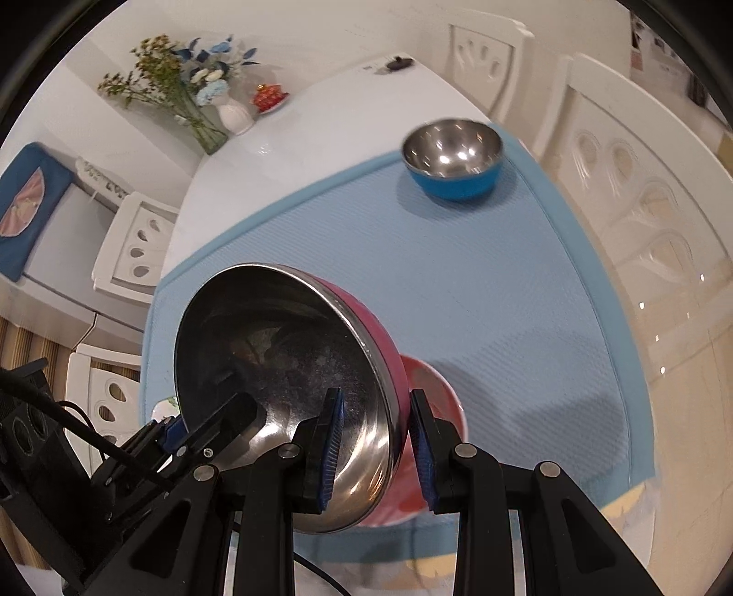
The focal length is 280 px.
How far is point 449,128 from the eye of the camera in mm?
271

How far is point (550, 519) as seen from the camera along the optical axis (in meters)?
0.046

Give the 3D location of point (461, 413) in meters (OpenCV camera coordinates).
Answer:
(0.057, 0.055, 0.162)

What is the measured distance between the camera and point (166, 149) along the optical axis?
0.582 metres

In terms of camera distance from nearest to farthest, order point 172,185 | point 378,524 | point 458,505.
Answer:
point 458,505 → point 378,524 → point 172,185

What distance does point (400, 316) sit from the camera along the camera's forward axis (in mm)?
280

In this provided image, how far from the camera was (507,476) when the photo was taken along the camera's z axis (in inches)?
2.67

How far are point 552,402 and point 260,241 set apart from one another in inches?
16.94

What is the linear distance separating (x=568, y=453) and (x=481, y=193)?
29.1cm

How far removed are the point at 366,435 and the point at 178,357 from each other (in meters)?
0.116

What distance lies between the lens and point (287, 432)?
15.2 cm

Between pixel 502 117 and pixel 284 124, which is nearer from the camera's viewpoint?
pixel 502 117

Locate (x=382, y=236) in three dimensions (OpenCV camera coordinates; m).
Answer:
(0.015, -0.104, 0.320)

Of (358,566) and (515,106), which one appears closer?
(358,566)

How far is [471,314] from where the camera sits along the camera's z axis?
0.254m

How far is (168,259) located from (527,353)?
738mm

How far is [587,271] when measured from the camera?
0.705 feet
